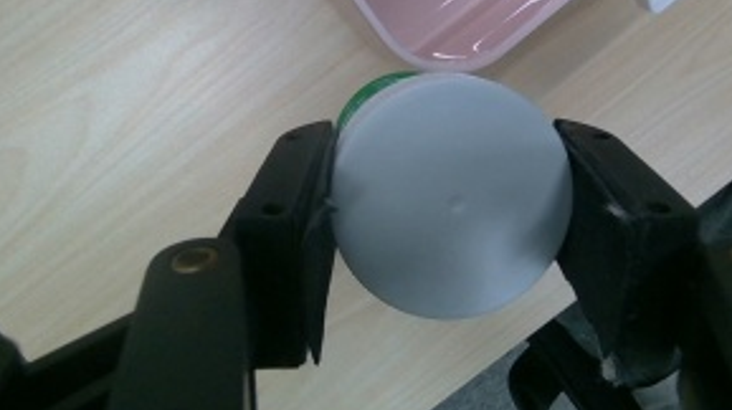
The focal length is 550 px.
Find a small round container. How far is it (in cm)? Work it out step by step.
Pixel: (452, 191)
Edges: (452, 74), (452, 317)
Size in pixels = 317 − 74 = 243 px
True size ≈ 4.1 cm
Distance from the camera = focal length × true size ÷ size in pixels = 550 × 4.1 ÷ 243 = 9.3 cm
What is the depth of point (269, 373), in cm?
30.6
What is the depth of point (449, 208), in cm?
9.1
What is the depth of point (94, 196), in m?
0.281
